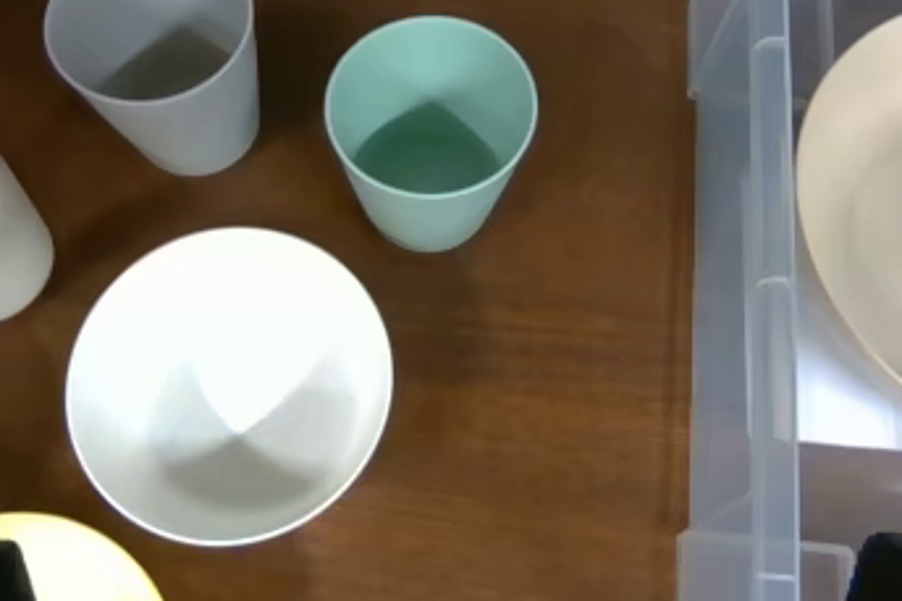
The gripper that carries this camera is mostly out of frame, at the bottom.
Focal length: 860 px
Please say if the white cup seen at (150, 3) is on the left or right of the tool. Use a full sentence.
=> Relative to my fingers, the white cup seen at (150, 3) is on my left.
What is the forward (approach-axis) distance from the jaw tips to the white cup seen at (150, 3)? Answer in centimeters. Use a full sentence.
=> Measured along the approach axis, the fingertips are short of the white cup seen at (150, 3) by 30.3cm.
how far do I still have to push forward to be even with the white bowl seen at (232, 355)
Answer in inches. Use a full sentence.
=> In the gripper's forward direction, the gap from the tips to the white bowl seen at (232, 355) measures 9.5in.
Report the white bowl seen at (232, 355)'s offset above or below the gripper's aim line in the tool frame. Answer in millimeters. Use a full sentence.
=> The TCP, moving up or down in the gripper frame to center on the white bowl seen at (232, 355), needs to go 115mm down.
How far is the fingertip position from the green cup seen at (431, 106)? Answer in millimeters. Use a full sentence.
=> The separation between the fingertips and the green cup seen at (431, 106) measures 300mm.
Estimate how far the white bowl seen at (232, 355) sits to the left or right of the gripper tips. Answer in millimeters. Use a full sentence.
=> The side offset from the fingertips to the white bowl seen at (232, 355) works out to 94mm to the left.
